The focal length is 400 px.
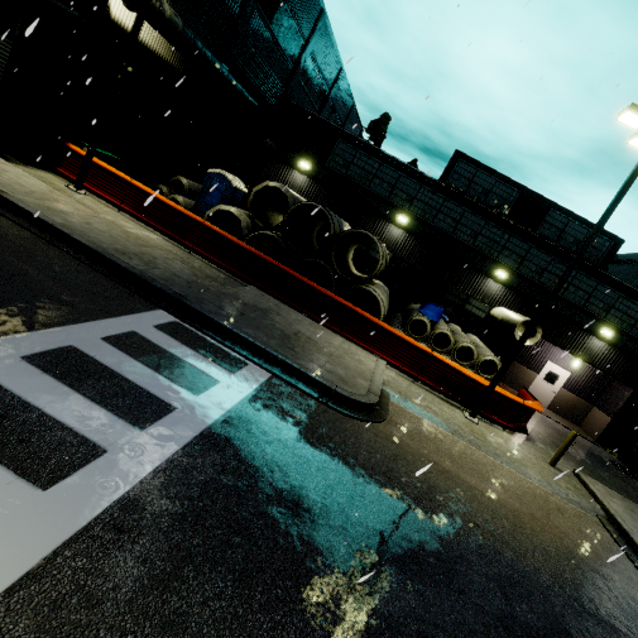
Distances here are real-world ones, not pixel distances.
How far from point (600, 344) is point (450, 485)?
17.2 metres

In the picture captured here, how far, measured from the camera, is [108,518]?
3.92 m

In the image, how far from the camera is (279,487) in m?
5.50

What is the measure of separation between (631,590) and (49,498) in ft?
33.5

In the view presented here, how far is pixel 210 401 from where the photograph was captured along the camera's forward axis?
6672mm

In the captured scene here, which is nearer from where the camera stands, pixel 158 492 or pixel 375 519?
pixel 158 492

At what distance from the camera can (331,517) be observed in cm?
541

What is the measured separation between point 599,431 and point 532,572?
18.6 meters

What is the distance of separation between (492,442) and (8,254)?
41.3 feet

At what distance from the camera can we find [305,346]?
35.6 feet

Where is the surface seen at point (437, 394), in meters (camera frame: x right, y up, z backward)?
(4.15, -2.66, -13.69)

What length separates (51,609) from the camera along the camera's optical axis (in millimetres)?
3042

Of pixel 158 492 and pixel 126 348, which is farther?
pixel 126 348

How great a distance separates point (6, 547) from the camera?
331 centimetres

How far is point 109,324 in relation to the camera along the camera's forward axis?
745 cm

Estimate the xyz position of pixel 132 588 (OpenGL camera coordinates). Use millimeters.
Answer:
(-1553, -2261, -3429)

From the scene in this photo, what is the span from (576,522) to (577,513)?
29.8 inches

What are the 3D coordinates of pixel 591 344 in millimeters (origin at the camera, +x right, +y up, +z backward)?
(14327, -1362, -20202)

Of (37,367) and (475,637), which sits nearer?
(475,637)

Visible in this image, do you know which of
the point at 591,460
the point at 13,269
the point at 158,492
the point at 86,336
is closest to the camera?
the point at 158,492

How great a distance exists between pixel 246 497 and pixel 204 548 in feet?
3.26

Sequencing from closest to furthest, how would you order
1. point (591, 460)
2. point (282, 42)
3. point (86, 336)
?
1. point (86, 336)
2. point (591, 460)
3. point (282, 42)

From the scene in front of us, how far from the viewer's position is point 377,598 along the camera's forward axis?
4484mm
